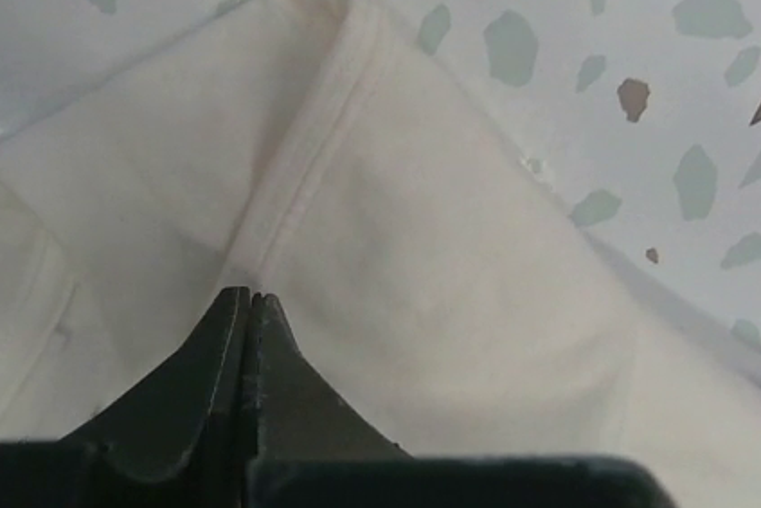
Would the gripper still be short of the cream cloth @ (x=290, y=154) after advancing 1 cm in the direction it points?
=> Yes.
